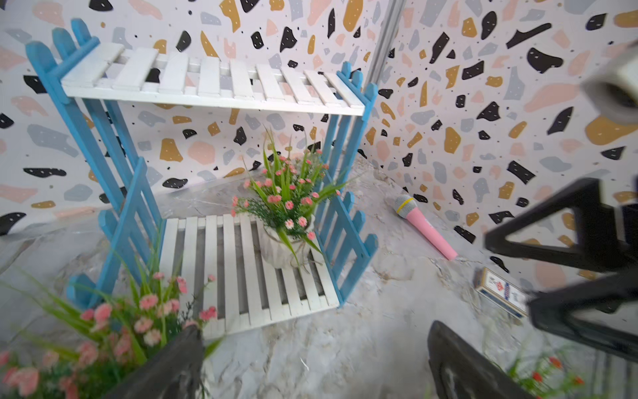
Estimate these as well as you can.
[INFO] approach-axis distance from the fingertips to the rack at (324, 93): 22cm
[INFO] approach-axis distance from the fingertips to the pink plant at (149, 300): 7cm
[INFO] the pink plant at (149, 300) side-to-side offset from the gripper axis: Left 14cm
[INFO] required vertical fingertip shift to the rack at (324, 93), wrist frame: Up 8cm
[INFO] lateral correction for the rack at (324, 93): Right 1cm
